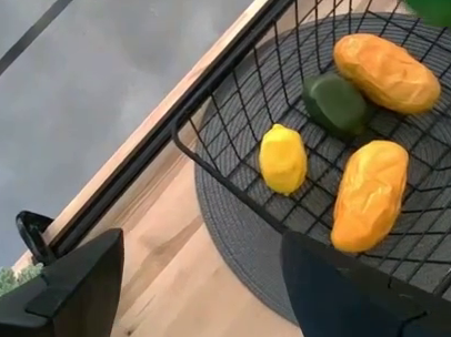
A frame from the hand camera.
**Question:** Turning the camera which way, right or left, would succeed in moving the green fruit at (333, 100) toward the centre of the frame? Format: JSON
**Answer:** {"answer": "right"}

**Question:** If this photo were printed on thin paper and viewed from the back against a light, which side would the green fruit at (333, 100) be on, left or right? Format: JSON
**Answer:** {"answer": "left"}

